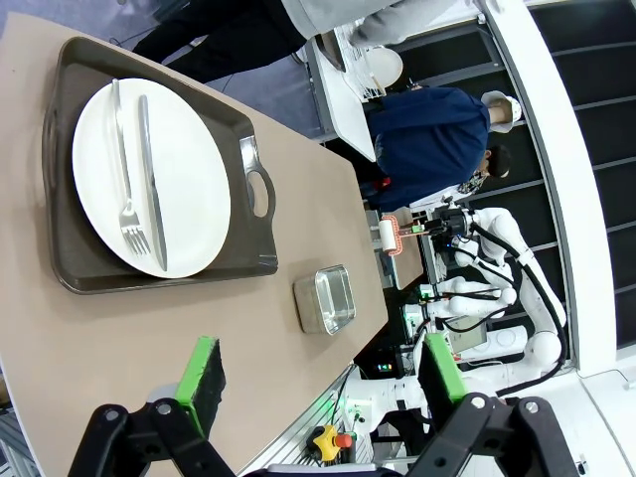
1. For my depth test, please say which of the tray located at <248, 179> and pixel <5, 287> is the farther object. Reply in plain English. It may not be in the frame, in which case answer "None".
The tray located at <248, 179> is further away.
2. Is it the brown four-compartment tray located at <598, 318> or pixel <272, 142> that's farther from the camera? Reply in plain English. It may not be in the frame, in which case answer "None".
None
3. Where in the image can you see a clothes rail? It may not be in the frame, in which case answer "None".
None
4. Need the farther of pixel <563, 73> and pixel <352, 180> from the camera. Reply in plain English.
Pixel <563, 73> is more distant.
